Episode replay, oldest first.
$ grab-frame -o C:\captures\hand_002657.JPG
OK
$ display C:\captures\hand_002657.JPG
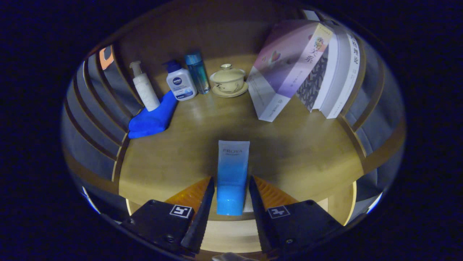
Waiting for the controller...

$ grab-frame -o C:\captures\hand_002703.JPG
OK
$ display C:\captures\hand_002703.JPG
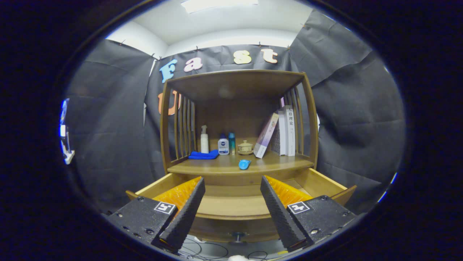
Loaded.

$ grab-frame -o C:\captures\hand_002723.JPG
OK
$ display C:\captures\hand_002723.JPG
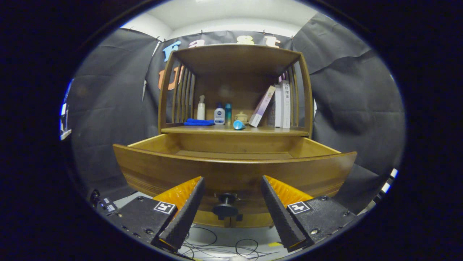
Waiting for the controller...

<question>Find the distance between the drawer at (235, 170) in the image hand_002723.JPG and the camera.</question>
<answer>Roughly 0.146m from the viewpoint.</answer>
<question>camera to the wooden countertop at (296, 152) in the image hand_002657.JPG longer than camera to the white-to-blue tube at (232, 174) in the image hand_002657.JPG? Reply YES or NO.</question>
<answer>YES</answer>
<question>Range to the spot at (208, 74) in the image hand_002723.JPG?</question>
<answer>Around 0.653m.</answer>
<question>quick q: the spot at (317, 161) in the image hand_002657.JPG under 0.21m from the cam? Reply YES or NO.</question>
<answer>YES</answer>
